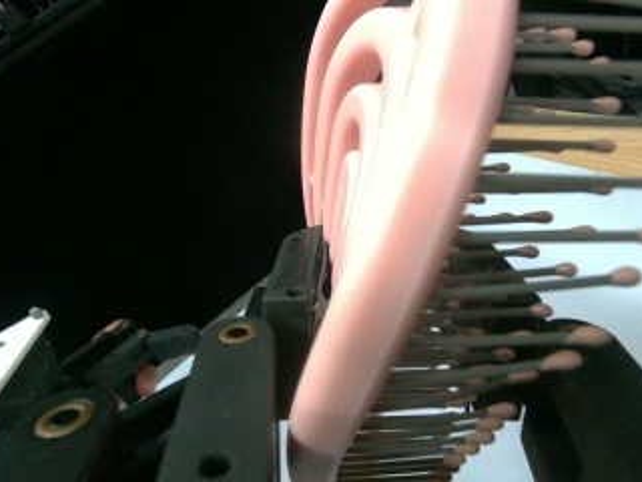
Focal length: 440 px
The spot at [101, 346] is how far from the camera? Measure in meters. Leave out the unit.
0.315
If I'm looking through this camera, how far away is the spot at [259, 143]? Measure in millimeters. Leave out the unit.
1021
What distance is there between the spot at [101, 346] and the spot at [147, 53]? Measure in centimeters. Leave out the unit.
73.4
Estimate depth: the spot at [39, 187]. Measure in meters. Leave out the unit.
0.857
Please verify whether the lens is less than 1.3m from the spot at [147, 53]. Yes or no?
Yes
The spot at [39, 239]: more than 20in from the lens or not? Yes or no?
Yes
